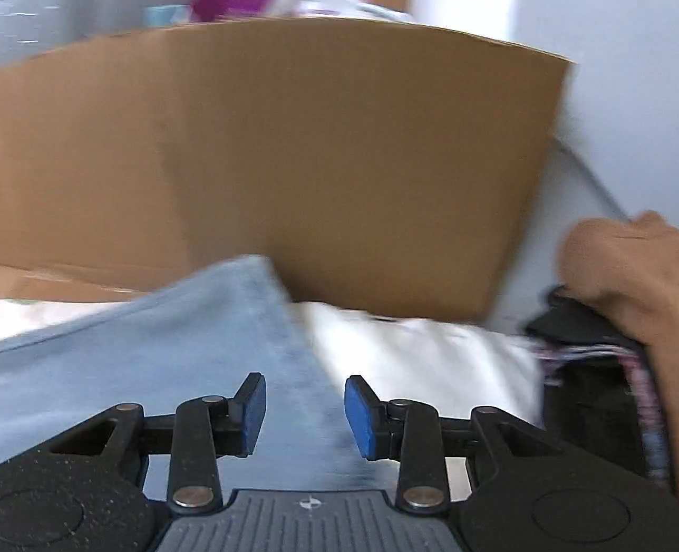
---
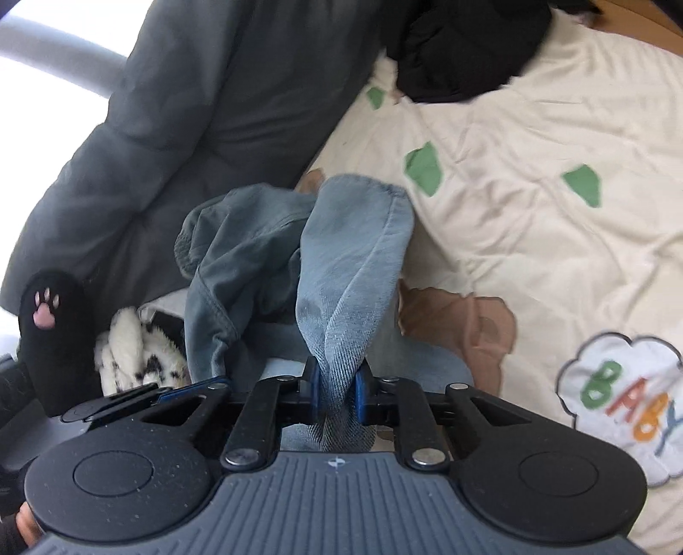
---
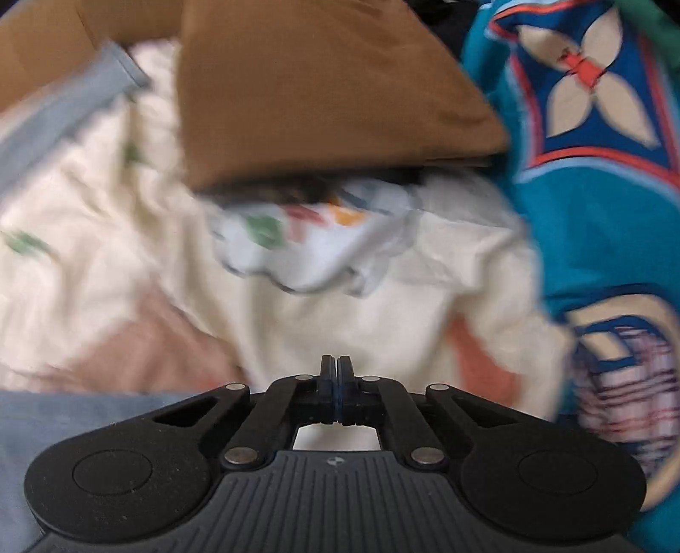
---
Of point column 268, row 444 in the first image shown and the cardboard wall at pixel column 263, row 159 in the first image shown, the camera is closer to point column 268, row 444 in the first image shown.
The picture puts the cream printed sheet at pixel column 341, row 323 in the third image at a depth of 0.215 m.
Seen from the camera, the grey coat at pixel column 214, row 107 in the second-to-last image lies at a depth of 0.415 m.
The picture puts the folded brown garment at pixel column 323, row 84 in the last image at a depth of 0.209 m.
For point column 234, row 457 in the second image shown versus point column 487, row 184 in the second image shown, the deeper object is point column 487, row 184 in the second image shown.
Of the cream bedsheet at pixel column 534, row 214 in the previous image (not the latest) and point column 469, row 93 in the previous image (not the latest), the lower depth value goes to the cream bedsheet at pixel column 534, row 214 in the previous image (not the latest).
